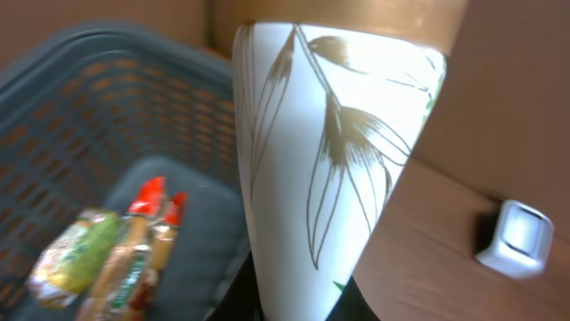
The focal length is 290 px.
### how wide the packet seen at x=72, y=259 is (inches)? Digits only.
2.8

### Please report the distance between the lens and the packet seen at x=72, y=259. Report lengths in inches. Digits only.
14.9

